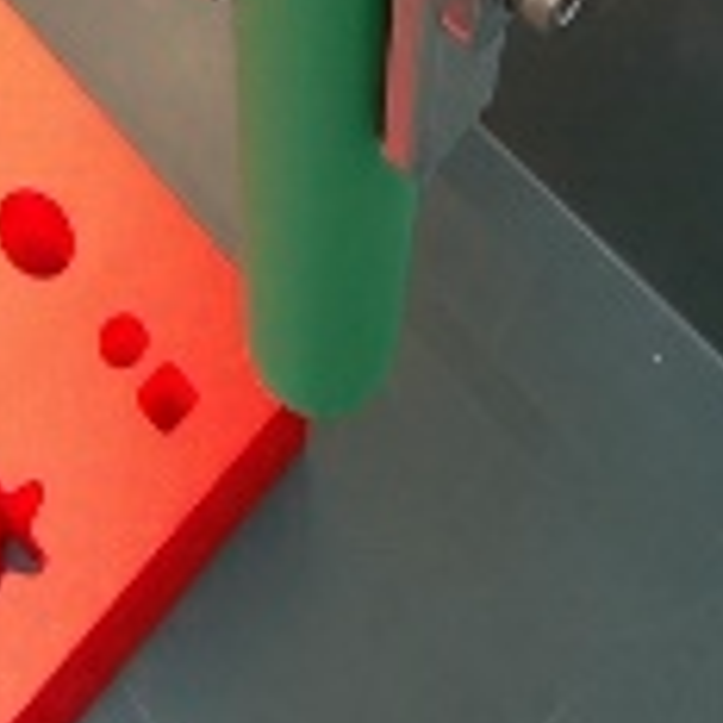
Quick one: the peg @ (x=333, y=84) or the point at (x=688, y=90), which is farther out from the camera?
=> the point at (x=688, y=90)
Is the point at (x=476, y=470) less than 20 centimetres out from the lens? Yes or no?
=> no
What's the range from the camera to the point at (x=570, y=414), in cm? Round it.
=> 43 centimetres, roughly.
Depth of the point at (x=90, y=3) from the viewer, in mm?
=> Looks like 489 millimetres.
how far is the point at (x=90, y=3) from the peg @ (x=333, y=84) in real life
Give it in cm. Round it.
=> Roughly 39 centimetres.
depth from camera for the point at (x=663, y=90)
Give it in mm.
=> I'd estimate 396 millimetres.
